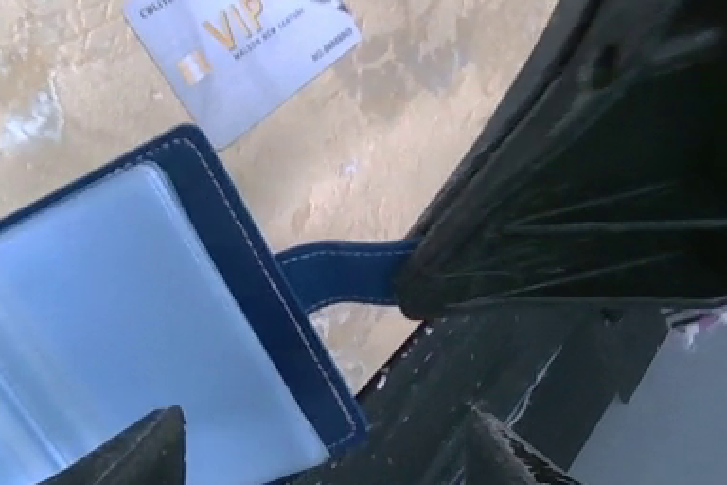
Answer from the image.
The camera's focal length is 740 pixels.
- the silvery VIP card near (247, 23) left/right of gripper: Left.
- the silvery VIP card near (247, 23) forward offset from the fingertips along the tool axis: 163 millimetres.
